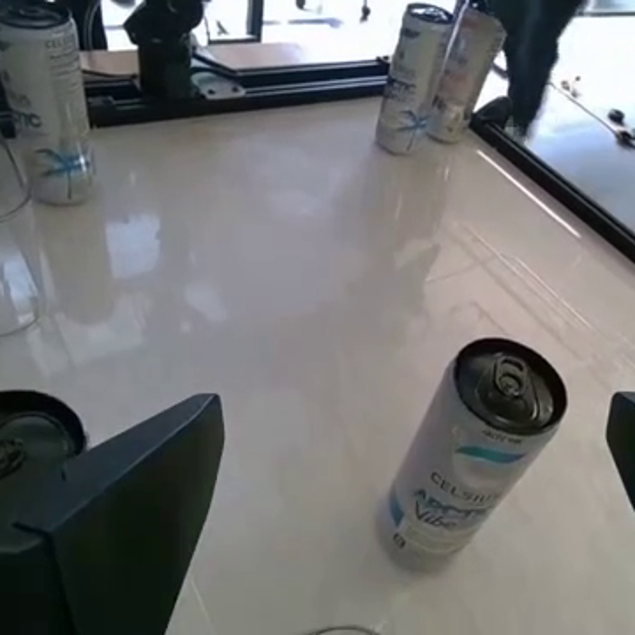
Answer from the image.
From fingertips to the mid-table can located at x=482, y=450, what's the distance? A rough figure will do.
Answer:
16 centimetres
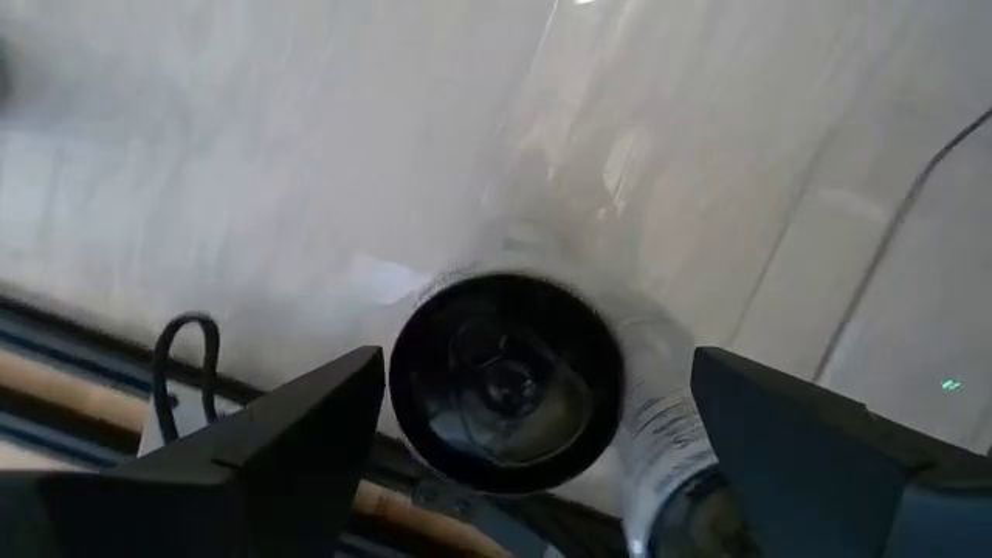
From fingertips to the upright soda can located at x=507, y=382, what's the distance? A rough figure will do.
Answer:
1 centimetre
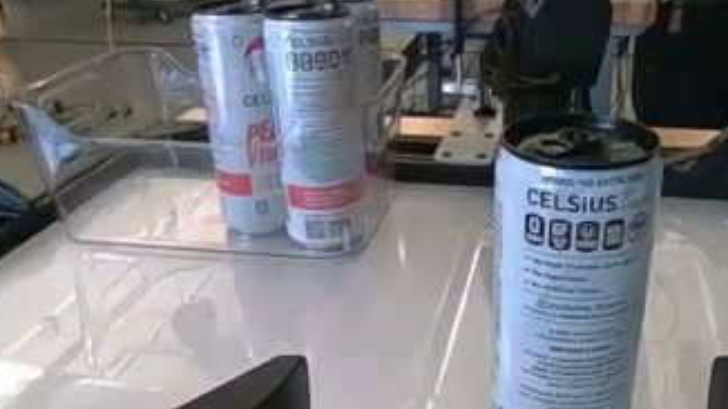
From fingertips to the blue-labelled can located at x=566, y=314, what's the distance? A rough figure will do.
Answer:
15 centimetres
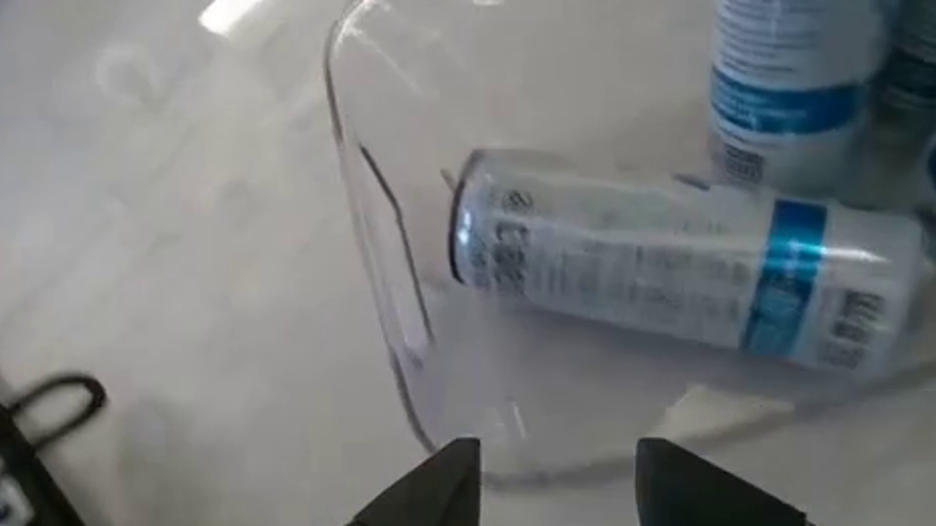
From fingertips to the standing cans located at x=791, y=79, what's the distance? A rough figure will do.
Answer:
16 centimetres
